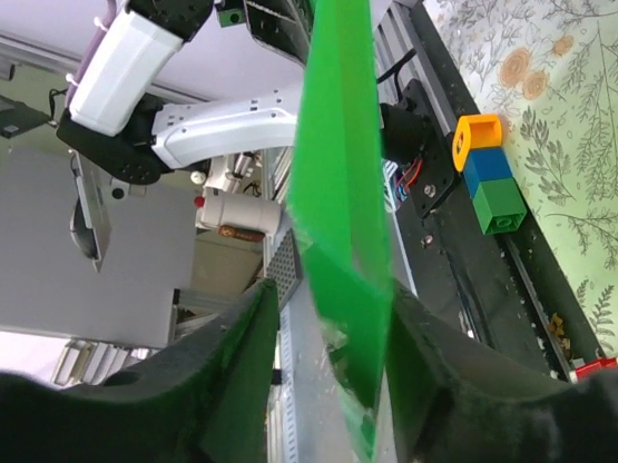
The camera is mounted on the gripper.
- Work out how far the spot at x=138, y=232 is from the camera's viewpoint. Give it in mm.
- About 2623 mm.
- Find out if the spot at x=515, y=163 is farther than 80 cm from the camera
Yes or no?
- No.
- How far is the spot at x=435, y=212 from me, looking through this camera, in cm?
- About 52.3 cm.
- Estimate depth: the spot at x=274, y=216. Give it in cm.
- About 102.2 cm.
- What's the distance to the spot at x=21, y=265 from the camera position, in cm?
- About 222.4 cm.
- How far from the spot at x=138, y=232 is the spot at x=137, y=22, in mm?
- About 2344 mm.
